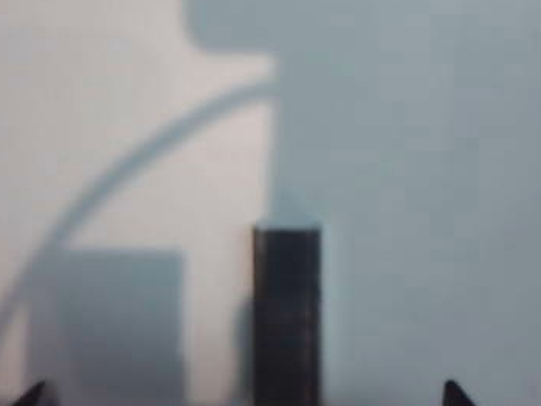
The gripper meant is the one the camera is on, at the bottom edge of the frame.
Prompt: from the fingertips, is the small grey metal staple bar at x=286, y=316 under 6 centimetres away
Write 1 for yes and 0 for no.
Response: 1

